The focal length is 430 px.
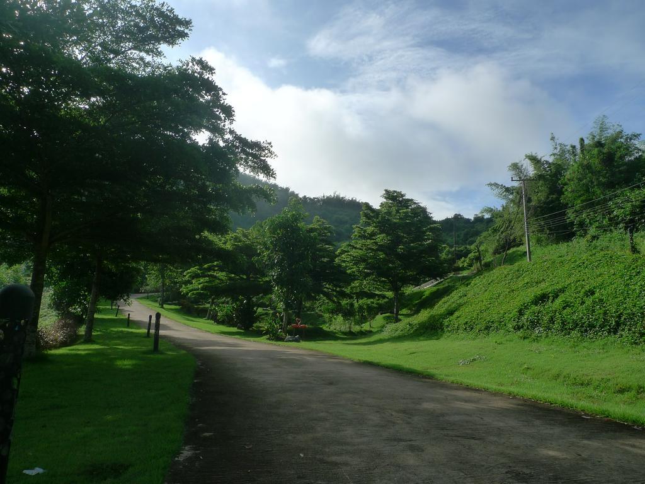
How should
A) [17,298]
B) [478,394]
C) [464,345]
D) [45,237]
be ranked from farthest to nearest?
[464,345] > [45,237] > [478,394] > [17,298]

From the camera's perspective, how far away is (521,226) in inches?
1775

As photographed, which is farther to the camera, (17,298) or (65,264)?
(65,264)

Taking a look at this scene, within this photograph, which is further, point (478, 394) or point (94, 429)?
point (478, 394)

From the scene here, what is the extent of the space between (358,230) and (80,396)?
2946 cm

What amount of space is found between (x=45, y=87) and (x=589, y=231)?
35.6 m

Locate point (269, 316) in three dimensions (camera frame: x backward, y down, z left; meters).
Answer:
(-37.25, 6.41, 4.52)

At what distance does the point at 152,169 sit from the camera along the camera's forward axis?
12.2m

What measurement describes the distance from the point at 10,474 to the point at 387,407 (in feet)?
16.9

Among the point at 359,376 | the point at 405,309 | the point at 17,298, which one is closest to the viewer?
the point at 17,298

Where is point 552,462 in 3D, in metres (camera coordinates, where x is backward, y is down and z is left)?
(-4.62, 2.34, -2.44)

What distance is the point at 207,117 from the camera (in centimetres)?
1201

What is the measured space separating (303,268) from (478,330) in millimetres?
12363

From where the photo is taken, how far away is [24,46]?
895cm

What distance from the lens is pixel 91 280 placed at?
25.5 metres

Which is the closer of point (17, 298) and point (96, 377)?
point (17, 298)

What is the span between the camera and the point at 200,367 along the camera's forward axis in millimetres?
11898

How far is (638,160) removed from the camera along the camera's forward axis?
133 feet

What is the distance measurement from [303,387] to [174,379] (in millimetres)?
2999

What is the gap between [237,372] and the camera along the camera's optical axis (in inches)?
436

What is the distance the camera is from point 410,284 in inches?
1454

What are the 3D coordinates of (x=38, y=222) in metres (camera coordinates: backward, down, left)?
(-13.72, -0.61, 8.97)

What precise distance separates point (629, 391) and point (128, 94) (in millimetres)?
13210
